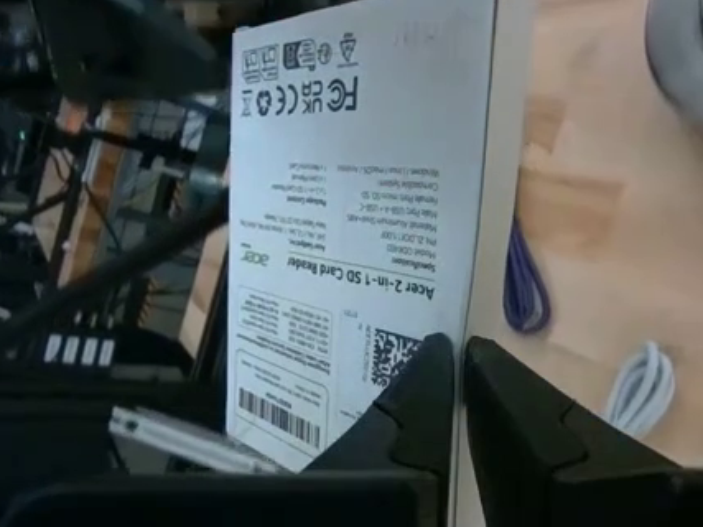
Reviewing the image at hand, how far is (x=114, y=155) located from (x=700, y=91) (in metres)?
1.417

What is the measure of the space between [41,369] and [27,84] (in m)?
0.322

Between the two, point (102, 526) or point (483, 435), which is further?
point (483, 435)

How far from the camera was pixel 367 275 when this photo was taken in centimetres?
12.4

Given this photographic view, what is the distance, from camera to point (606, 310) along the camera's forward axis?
0.241 m

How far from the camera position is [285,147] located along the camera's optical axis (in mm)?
139

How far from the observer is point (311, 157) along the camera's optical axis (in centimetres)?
13.4

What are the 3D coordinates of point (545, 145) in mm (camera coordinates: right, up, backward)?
(108, 65, -289)

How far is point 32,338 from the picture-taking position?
17.75 inches

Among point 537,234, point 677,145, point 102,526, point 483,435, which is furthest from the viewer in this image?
point 537,234

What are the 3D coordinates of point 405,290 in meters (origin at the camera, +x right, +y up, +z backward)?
(0.012, -0.006, -0.116)

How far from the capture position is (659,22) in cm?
20.9

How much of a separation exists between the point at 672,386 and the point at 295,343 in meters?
0.166

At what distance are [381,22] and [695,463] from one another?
0.203 metres

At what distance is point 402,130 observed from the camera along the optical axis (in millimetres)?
115

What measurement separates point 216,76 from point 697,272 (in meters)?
0.208

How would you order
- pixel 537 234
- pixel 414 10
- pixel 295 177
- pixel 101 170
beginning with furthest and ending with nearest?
1. pixel 101 170
2. pixel 537 234
3. pixel 295 177
4. pixel 414 10

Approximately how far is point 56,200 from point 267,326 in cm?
161.0

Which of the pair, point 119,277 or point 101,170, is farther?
point 101,170

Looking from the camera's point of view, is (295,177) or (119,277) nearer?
(295,177)

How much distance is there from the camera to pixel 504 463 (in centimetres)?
7.7

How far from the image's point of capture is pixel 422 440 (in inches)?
2.53

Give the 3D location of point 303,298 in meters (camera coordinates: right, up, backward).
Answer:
(-0.011, -0.009, -0.137)
